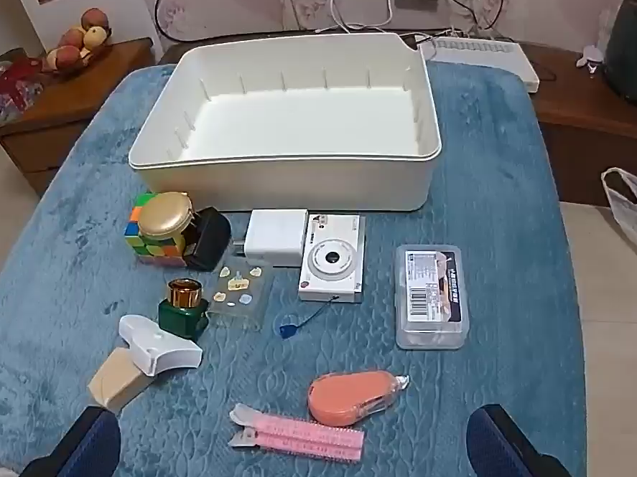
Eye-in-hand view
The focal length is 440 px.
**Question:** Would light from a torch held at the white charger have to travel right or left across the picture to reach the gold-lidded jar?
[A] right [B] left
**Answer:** [B]

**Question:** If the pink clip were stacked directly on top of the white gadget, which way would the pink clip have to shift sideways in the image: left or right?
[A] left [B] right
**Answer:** [A]

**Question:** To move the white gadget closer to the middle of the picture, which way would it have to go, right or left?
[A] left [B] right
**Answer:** [B]

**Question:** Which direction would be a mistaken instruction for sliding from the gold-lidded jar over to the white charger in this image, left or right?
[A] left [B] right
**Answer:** [A]

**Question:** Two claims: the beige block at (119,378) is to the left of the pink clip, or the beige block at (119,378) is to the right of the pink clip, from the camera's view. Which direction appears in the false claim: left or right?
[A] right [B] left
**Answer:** [A]

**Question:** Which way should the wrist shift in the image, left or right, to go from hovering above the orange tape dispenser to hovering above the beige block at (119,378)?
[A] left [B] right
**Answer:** [A]

